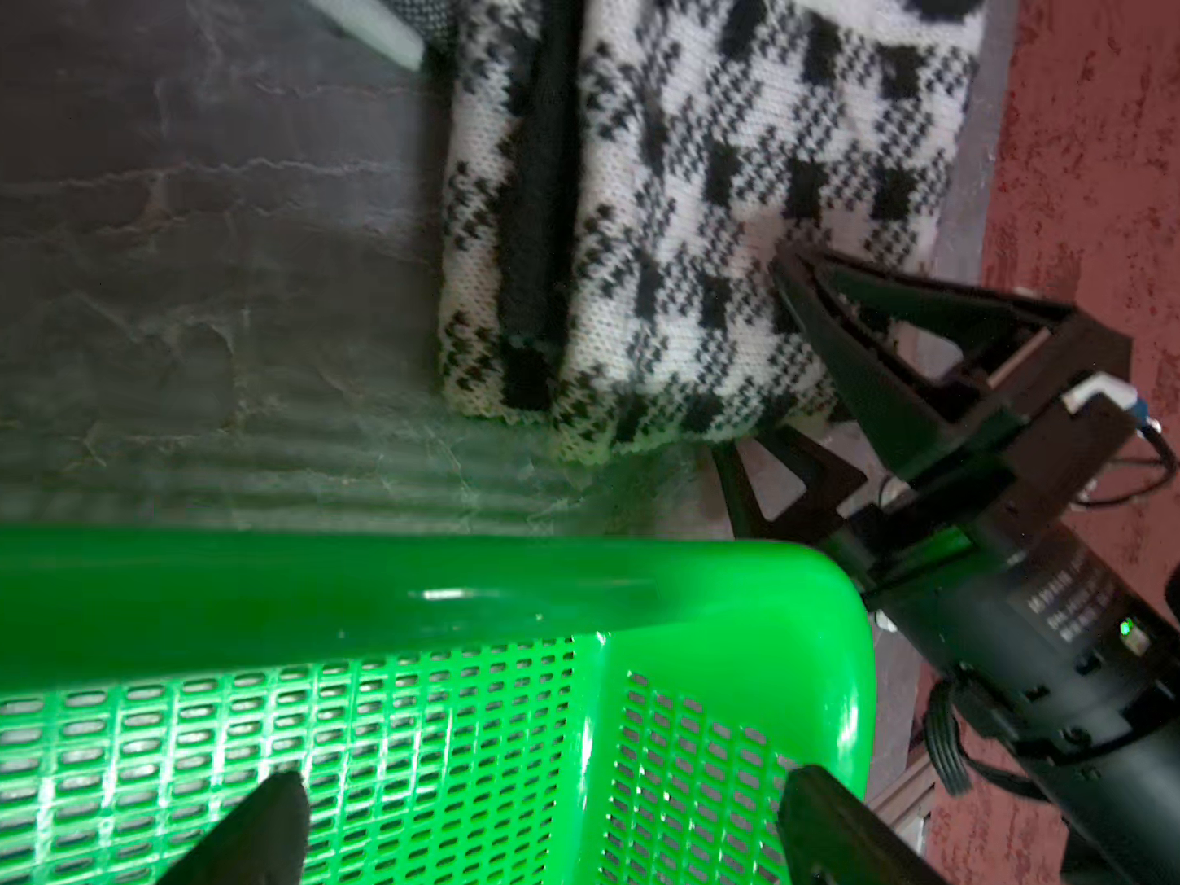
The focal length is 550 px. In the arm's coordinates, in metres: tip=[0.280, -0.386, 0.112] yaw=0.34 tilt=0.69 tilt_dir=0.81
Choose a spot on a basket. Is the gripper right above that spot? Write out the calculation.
Basket: at (543, 714)
Going straight down, the gripper lands at: (359, 606)
Error right in the image ≈ 0.062 m
Error up in the image ≈ -0.050 m
Image right, in the arm's axes = (cos(yaw), sin(yaw)) = (cos(0.34), sin(0.34)) = (0.943, 0.333)
Image up, in the arm's axes = (-sin(yaw), cos(yaw)) = (-0.333, 0.943)
Move = error right × image right + error up × image up = 0.062 × (0.943, 0.333) + (-0.050) × (-0.333, 0.943) = (0.075, -0.027) m
Target = tip + move = (0.280, -0.386) + (0.075, -0.027) = (0.355, -0.413) m
Length of the move = √(0.075² + (-0.027)²) = 0.080 m
Lined up (within 0.02 m)? 0.080 ≥ 0.02, so no
